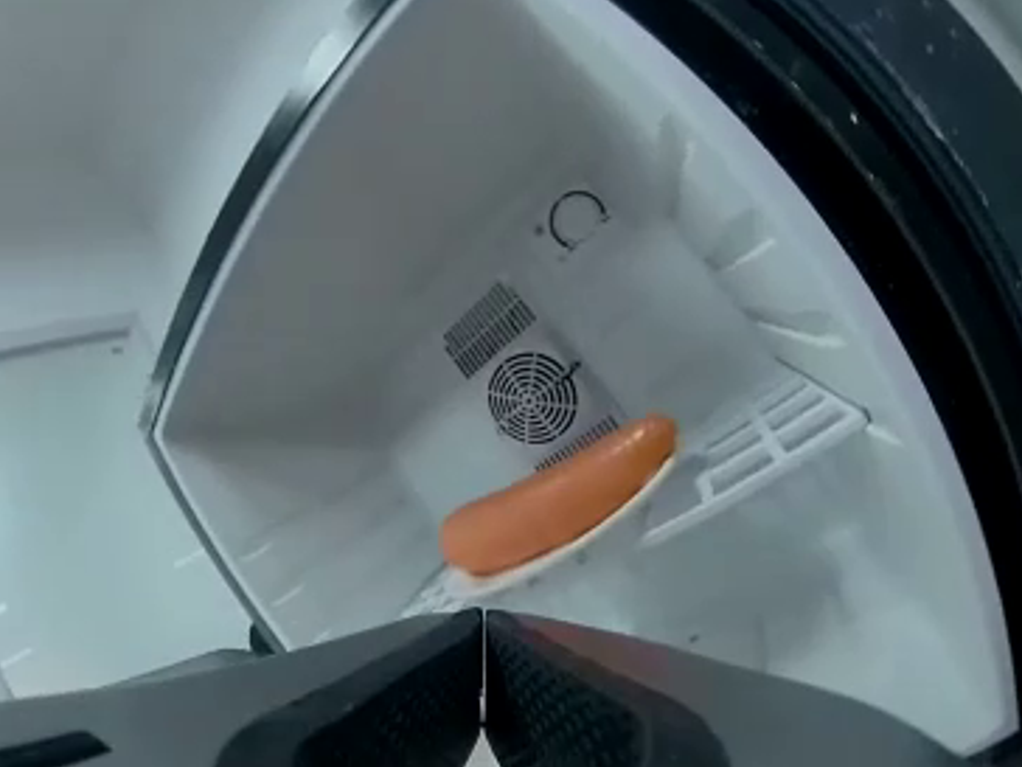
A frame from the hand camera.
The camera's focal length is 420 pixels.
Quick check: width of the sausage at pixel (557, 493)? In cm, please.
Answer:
4.0 centimetres
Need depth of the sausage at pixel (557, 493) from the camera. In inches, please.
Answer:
8.6 inches
